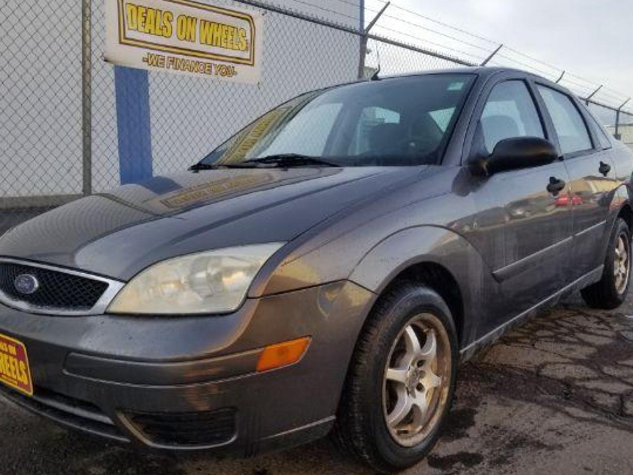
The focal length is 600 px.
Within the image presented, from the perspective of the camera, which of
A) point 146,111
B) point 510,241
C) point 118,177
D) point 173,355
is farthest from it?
point 118,177

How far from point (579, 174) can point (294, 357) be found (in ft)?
8.02

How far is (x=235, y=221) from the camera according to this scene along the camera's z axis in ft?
6.30

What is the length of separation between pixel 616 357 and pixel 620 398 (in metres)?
0.61

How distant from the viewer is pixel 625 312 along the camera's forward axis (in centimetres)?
436

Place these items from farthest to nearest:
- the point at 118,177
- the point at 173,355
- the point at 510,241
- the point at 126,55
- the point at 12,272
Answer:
the point at 118,177 → the point at 126,55 → the point at 510,241 → the point at 12,272 → the point at 173,355

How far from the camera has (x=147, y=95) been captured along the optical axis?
6093mm

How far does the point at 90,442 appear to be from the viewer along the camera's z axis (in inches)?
93.9

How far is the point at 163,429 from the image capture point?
67.6 inches

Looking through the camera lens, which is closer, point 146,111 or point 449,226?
point 449,226

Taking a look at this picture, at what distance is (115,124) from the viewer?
10.3 meters

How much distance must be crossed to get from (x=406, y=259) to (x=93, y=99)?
9007 millimetres

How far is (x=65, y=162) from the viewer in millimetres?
10159

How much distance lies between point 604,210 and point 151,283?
3.12m

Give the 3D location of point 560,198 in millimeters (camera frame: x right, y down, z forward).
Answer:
(1284, -205, 3163)

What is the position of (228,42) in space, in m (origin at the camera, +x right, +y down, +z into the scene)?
(-0.77, -1.70, 5.24)

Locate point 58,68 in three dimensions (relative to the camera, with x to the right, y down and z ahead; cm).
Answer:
(-425, -278, 985)

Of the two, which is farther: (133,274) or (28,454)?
(28,454)

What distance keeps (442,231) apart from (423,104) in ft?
2.70

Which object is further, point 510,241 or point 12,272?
point 510,241

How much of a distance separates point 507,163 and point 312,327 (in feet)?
4.19

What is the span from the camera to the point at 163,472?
2.16 m

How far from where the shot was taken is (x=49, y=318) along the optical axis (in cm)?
181
